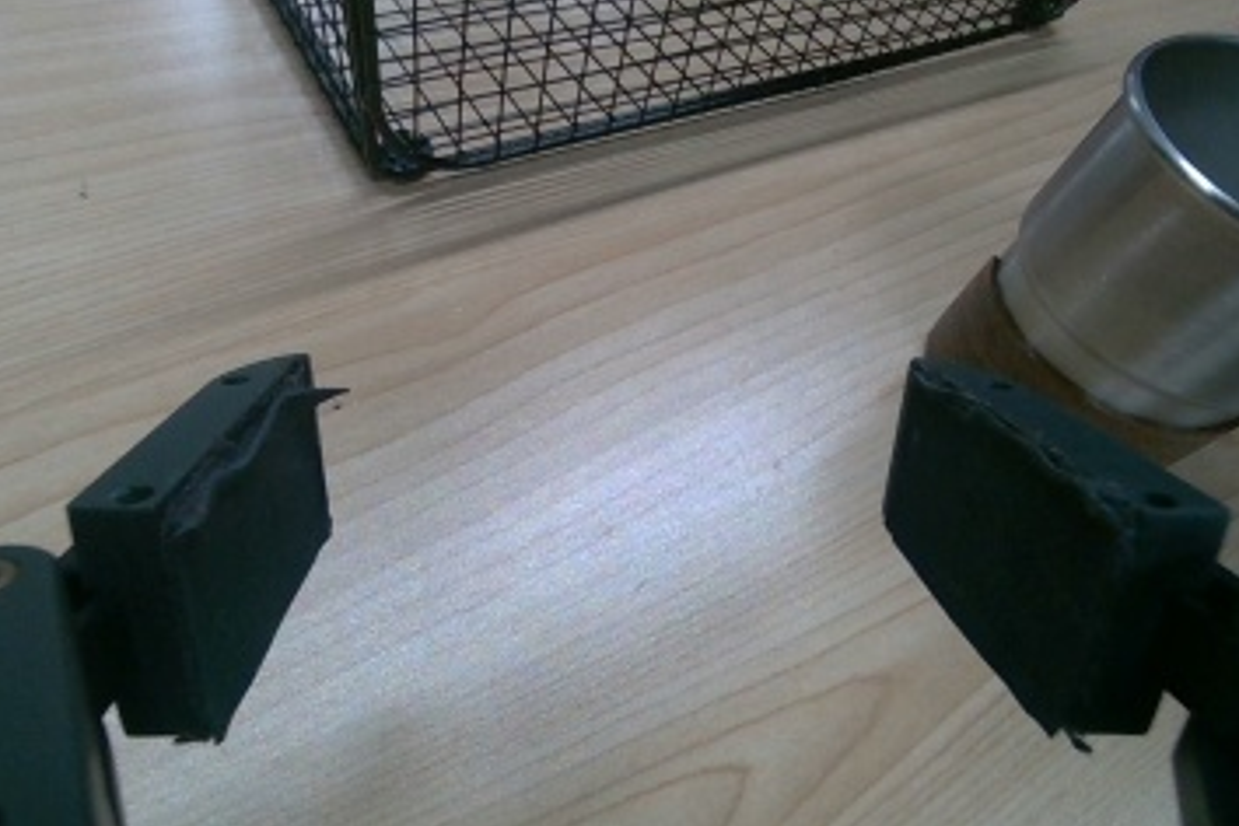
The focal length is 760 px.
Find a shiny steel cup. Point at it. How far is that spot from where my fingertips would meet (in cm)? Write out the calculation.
Where the fingertips would meet: pixel (593, 380), depth ≈ 10.8 cm
Shiny steel cup: pixel (1149, 274), depth ≈ 15.4 cm
Forward = object depth - fingertip depth = 15.4 - 10.8 = 4.6 cm
Right of the fingertips ≈ 11.6 cm
Down from the fingertips ≈ -2.4 cm
Distance = √(forward² + right² + down²) = √(4.6² + 11.6² + (-2.4)²) = 12.7 cm
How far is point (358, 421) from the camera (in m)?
0.183
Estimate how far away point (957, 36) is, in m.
0.309
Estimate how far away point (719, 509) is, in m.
0.183
